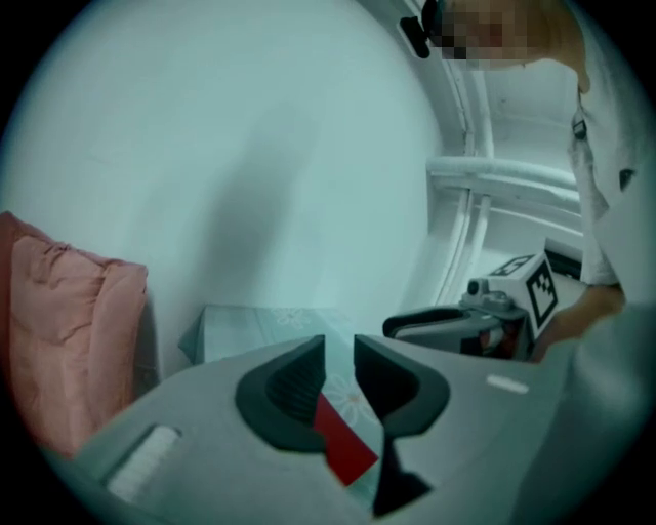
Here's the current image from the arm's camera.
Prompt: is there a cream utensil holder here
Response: no

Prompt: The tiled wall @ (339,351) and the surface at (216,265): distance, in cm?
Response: no tiled wall visible

